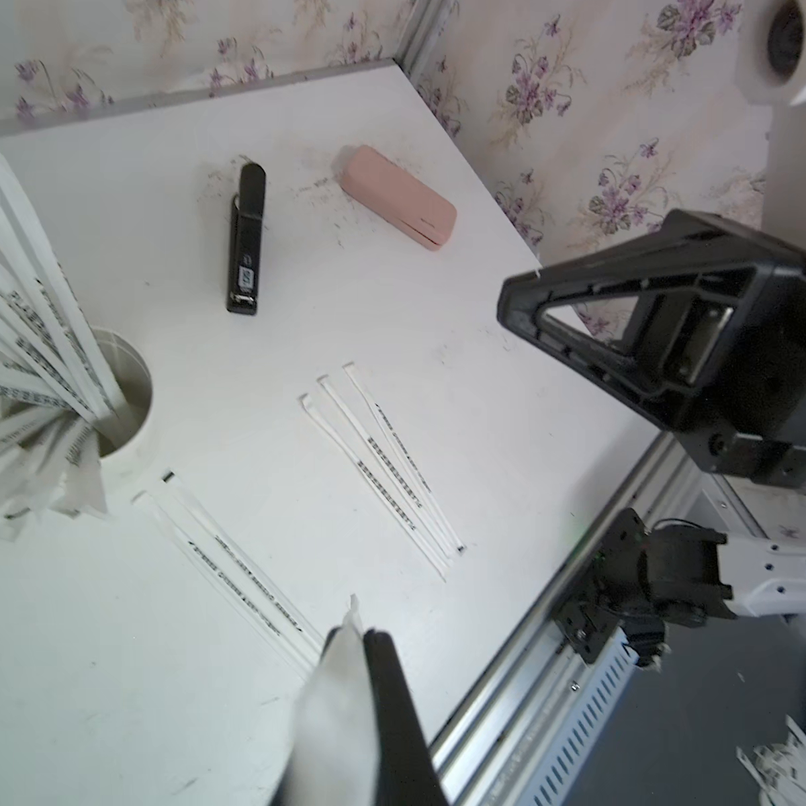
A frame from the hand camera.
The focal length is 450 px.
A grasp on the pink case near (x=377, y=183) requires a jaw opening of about 7.0cm.
